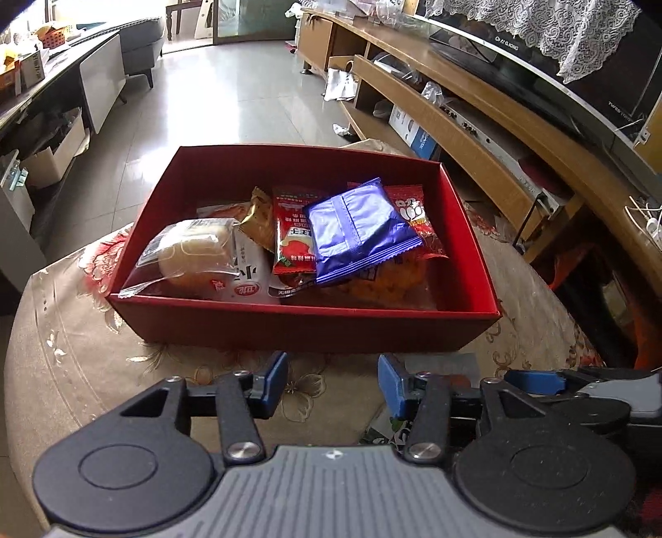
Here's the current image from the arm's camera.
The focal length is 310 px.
(1) Give me the range from the camera to the spot at pixel (276, 171). Reply in plain English.
Solution: 28.8 cm.
(2) Range to the spot at pixel (340, 37)? Reply in plain English.
Solution: Roughly 88.7 cm from the viewpoint.
(3) From where this photo was taken, how far away is the spot at pixel (155, 190)? Reply in plain English.
Solution: Somewhere near 21.8 cm.
(4) Distance from the spot at pixel (340, 37) to the spot at pixel (536, 389)? Reply in plain English.
Solution: roughly 125.8 cm
